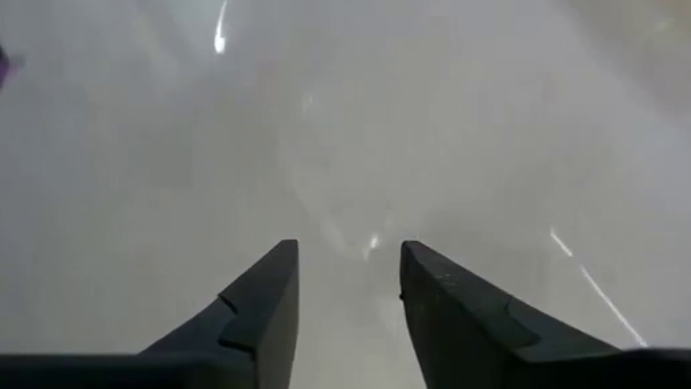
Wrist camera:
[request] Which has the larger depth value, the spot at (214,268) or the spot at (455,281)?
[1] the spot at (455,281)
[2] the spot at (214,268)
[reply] 2
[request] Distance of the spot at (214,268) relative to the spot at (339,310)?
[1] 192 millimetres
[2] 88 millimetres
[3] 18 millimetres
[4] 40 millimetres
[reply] 2
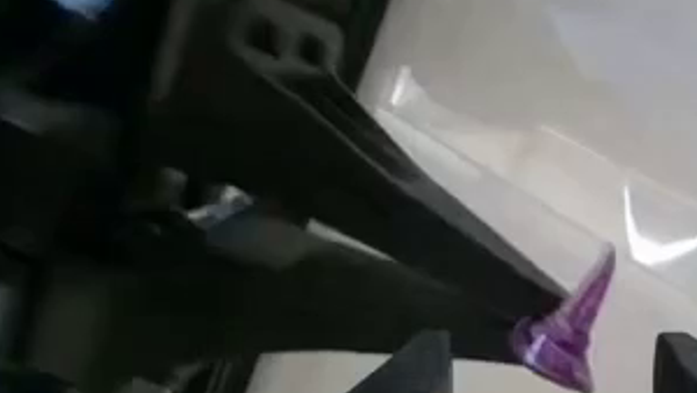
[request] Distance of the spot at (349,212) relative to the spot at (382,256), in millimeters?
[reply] 13 millimetres
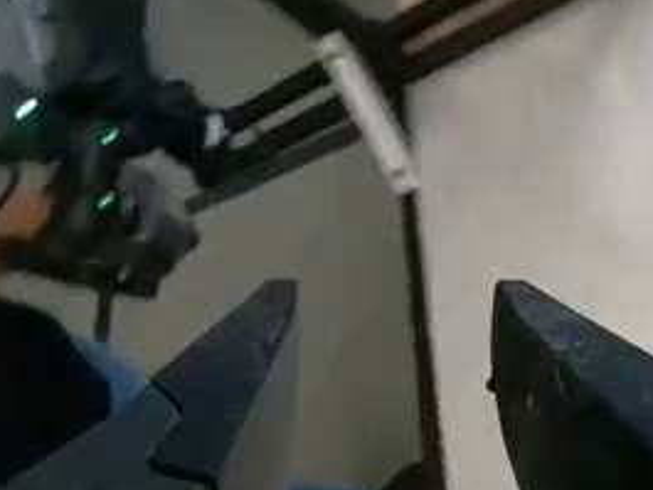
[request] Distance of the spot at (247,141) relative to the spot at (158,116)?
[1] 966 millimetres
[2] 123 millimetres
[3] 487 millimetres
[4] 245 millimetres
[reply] 2
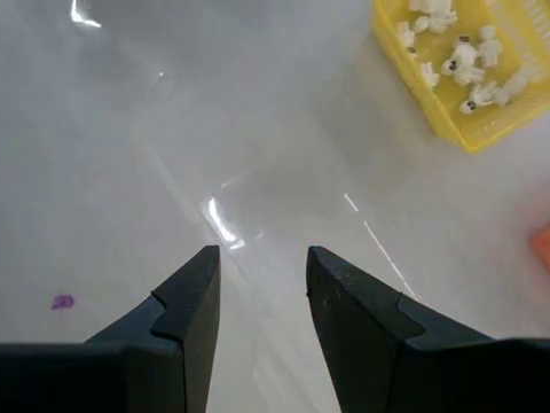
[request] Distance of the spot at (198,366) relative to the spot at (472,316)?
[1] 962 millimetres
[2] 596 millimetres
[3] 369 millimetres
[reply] 3
